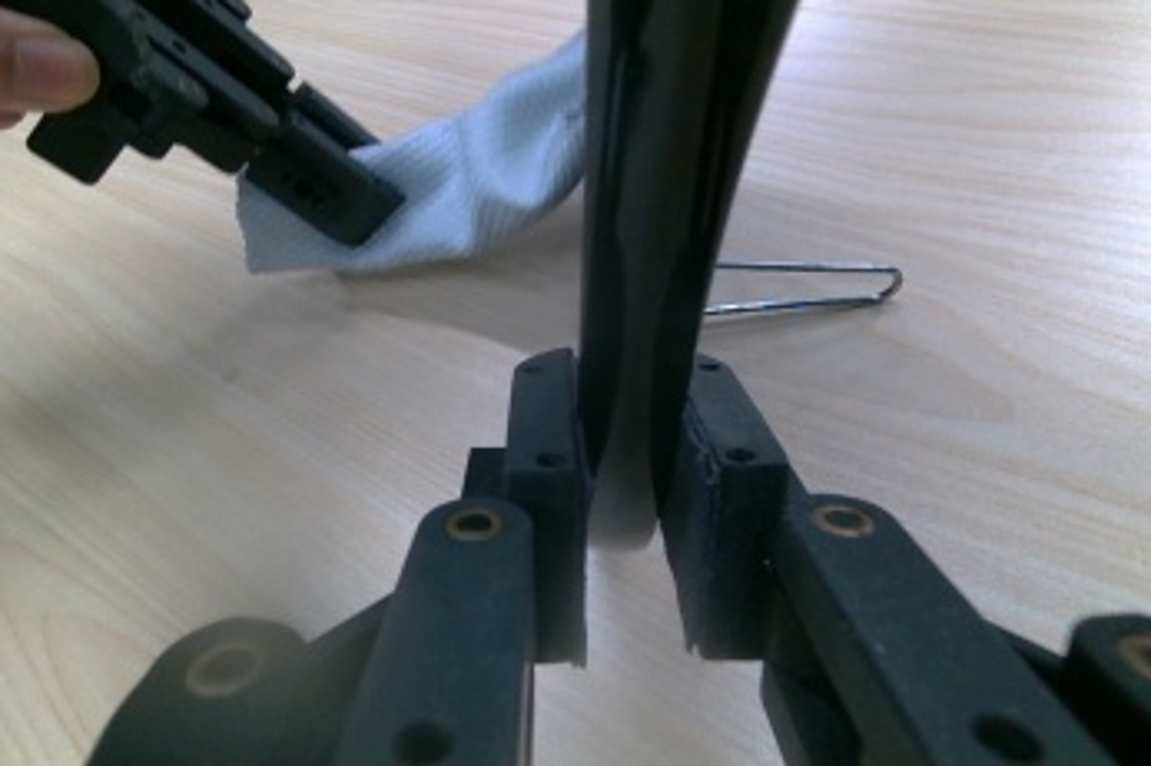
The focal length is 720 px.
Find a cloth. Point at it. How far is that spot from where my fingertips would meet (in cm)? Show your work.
Where the fingertips would meet: pixel (609, 409), depth ≈ 11.2 cm
Cloth: pixel (482, 167), depth ≈ 21.4 cm
Forward = object depth - fingertip depth = 21.4 - 11.2 = 10.2 cm
Right of the fingertips ≈ -3.0 cm
Down from the fingertips ≈ -6.6 cm
Straight-line distance = sqrt(forward^2 + right^2 + down^2) = sqrt(10.2^2 + (-3.0)^2 + (-6.6)^2) = 12.5 cm
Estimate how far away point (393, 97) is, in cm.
32.1
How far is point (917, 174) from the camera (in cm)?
23.1
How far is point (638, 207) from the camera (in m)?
0.06
